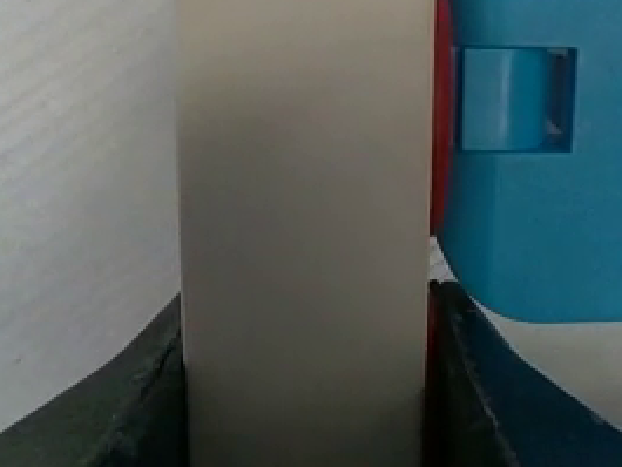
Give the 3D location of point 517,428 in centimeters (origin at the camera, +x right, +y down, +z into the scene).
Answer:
(2.0, 1.8, 8.8)

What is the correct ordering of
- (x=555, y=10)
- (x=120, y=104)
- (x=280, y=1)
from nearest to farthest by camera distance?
(x=280, y=1) → (x=555, y=10) → (x=120, y=104)

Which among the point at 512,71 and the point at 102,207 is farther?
the point at 102,207

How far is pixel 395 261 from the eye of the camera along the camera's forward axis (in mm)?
102

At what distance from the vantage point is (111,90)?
16.3 cm

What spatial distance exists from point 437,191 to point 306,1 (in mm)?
35

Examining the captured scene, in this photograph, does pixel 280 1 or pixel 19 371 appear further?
pixel 19 371

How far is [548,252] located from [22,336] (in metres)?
0.10

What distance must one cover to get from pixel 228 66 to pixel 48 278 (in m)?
0.09

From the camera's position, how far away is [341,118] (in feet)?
0.32

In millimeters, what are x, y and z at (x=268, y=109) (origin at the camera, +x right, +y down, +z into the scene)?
(-4, -13, 97)

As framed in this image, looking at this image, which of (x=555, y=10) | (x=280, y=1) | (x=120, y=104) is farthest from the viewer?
(x=120, y=104)

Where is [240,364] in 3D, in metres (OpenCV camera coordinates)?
(-0.008, 0.015, 0.107)

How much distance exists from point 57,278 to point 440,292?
0.240 feet

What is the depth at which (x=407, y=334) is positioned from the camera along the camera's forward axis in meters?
0.10

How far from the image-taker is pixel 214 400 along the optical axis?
10.8 centimetres

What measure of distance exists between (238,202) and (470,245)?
4.1 centimetres

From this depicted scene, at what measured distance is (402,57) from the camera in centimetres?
9.5

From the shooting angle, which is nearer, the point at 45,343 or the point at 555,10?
the point at 555,10

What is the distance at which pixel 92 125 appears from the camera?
164 mm

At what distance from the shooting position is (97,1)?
6.29 inches

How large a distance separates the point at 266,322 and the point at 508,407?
0.03 metres

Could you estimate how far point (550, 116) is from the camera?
122mm
